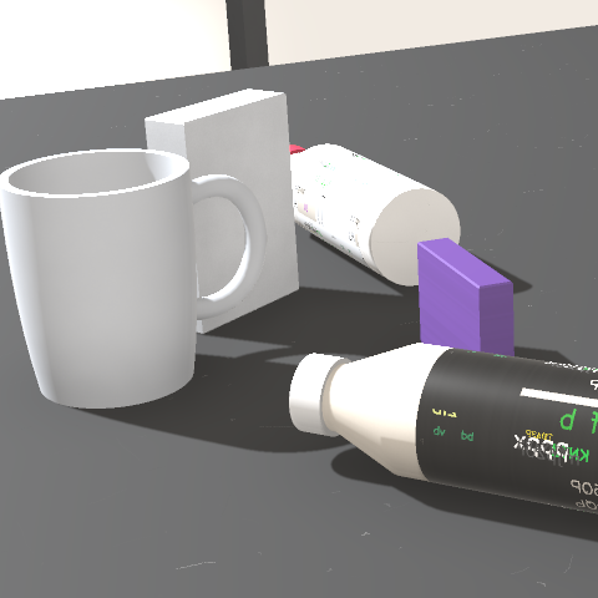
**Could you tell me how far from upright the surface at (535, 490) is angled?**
30 degrees

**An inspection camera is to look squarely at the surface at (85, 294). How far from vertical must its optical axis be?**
87 degrees

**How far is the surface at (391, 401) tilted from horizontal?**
60 degrees

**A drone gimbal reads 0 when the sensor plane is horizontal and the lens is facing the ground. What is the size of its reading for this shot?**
71 degrees

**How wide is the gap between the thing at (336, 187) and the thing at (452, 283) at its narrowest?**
7.4cm

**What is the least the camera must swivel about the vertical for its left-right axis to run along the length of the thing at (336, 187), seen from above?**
67 degrees

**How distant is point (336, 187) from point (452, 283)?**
16.8cm

